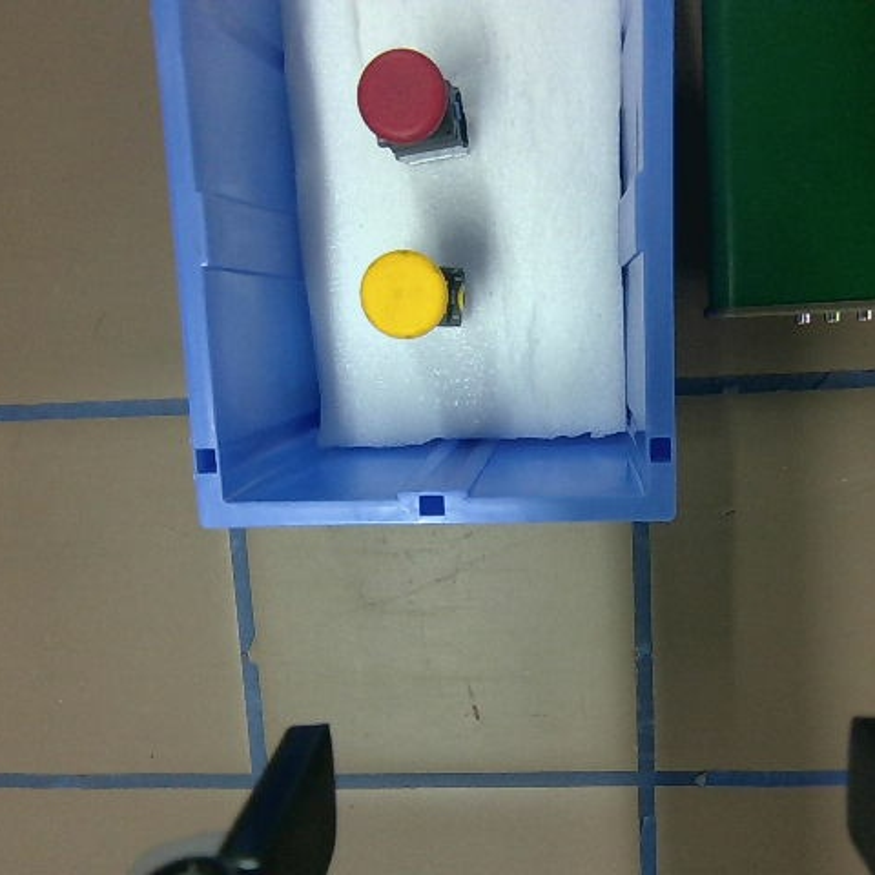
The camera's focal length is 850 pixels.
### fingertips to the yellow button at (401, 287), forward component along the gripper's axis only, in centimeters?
That'd be 21.9 centimeters.

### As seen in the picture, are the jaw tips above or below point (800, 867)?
In the picture, the jaw tips are above point (800, 867).

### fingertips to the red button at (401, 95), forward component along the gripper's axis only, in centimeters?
That'd be 21.6 centimeters.

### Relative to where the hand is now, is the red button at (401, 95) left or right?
The red button at (401, 95)? left.

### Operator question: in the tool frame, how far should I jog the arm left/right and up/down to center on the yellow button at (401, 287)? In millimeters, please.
Move the gripper 65 millimeters to the left and 100 millimeters up.

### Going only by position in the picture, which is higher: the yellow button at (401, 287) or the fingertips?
In the picture, the yellow button at (401, 287) appears higher than the fingertips.

